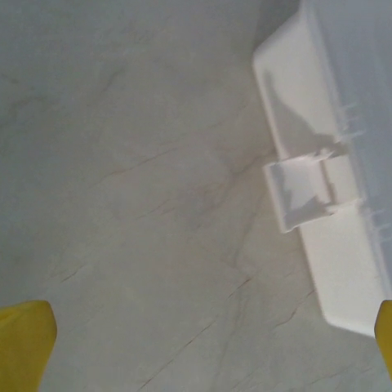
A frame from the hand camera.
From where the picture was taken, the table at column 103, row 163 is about 201 mm away.
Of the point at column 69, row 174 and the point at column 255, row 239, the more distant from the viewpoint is the point at column 255, row 239.
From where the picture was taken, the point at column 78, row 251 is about 187 mm away.
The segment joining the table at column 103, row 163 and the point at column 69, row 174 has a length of 21 mm.
